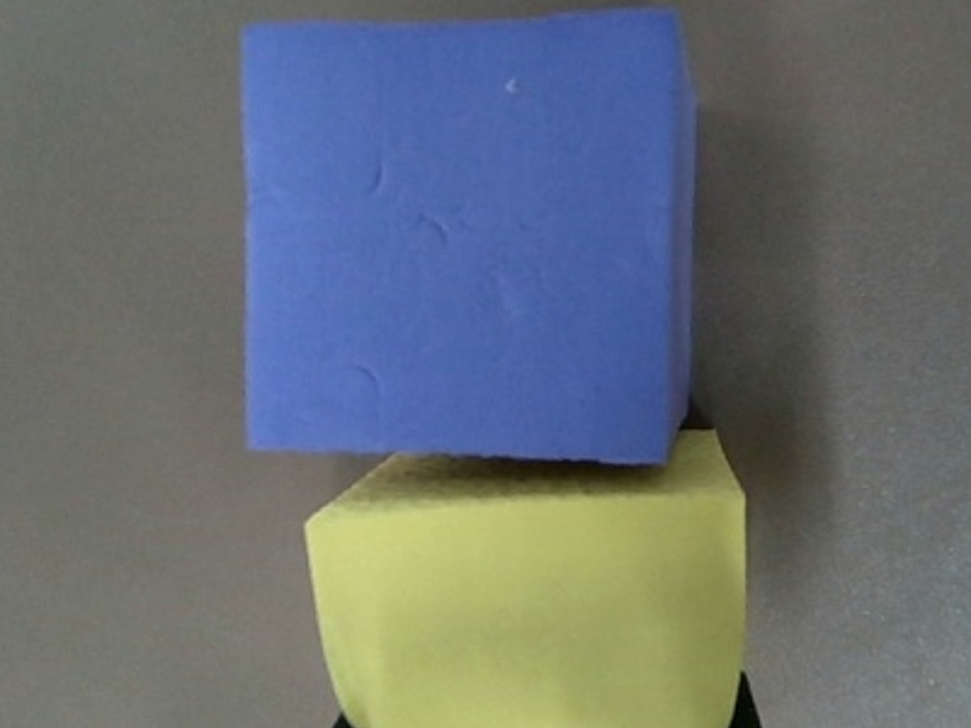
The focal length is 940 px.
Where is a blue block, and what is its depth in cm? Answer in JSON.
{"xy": [472, 190], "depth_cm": 11.8}
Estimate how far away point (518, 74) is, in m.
0.116
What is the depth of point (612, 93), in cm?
11.5
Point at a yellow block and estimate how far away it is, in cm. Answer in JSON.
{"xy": [530, 624], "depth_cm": 12.4}
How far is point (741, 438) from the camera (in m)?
0.185
